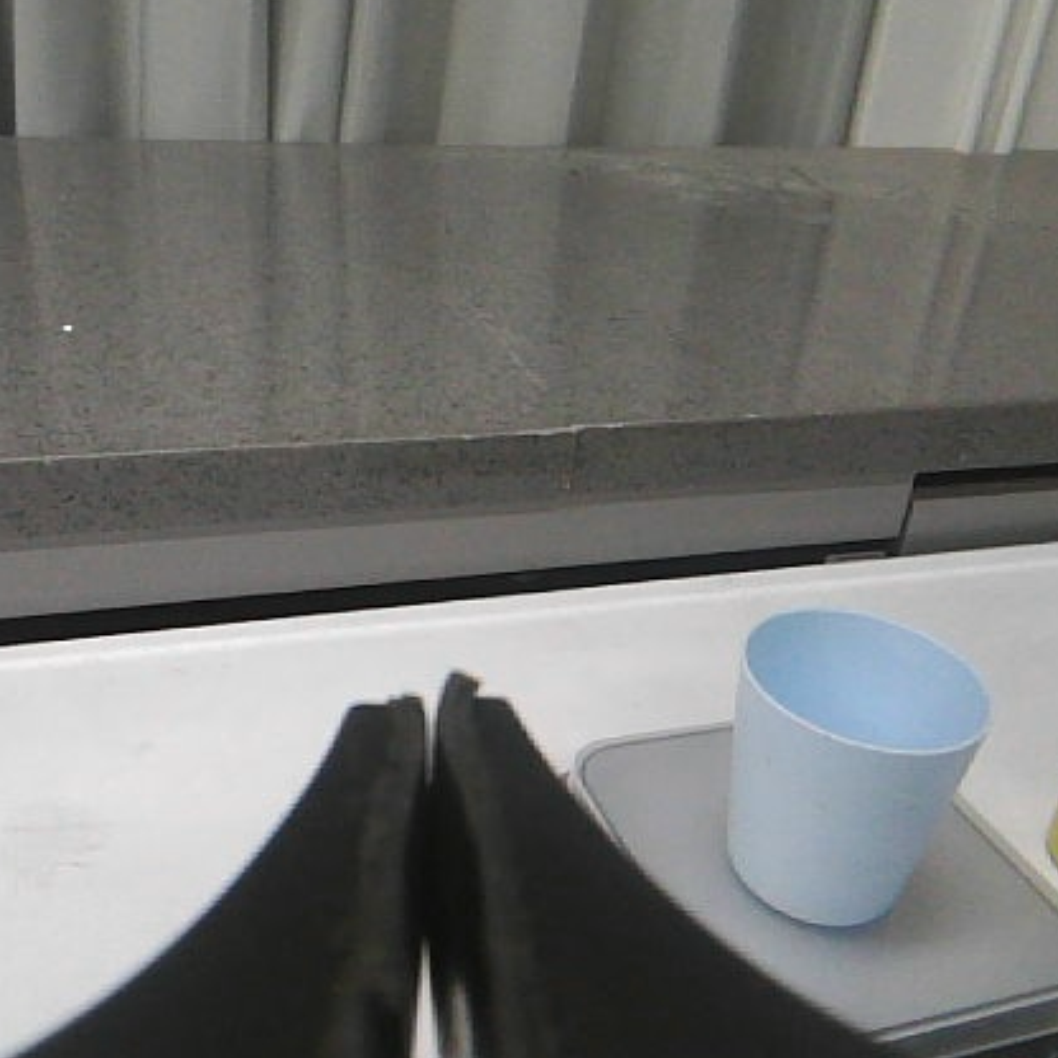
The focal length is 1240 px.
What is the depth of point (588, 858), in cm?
8.7
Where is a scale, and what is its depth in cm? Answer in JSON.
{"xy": [980, 970], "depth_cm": 39.2}
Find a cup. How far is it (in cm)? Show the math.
Location: (863, 715)
Edge pixels: (826, 925), (877, 619)
Apparent size = sqrt((877 - 826)^2 + (925 - 619)^2) = 310 px
Real size ≈ 9.9 cm
Depth = focal length * real size / apparent size = 1240 * 9.9 / 310 = 39.6 cm
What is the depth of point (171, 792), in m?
0.491
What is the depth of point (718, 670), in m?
0.592
